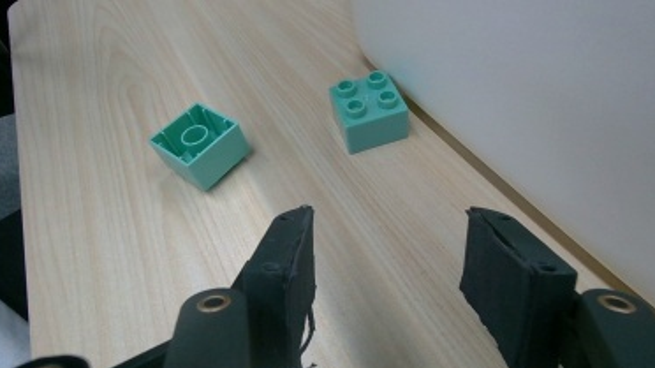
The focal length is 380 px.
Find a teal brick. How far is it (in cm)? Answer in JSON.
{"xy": [199, 145], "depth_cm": 17.8}
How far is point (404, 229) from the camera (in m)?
0.17
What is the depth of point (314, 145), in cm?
19.9
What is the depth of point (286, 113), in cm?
21.5
